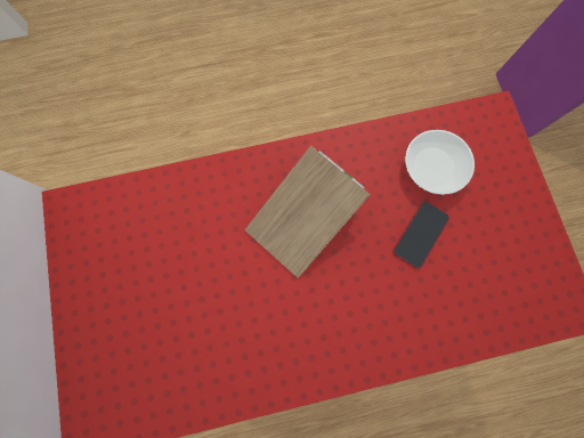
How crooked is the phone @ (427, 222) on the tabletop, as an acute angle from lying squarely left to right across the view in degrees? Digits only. 56
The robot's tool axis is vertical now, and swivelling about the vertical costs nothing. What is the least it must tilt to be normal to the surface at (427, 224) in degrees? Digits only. 0
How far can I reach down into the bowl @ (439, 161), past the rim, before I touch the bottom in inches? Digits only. 1.3
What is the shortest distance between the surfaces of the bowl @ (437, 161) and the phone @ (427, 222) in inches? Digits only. 1.1
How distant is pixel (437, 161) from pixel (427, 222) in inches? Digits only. 6.2
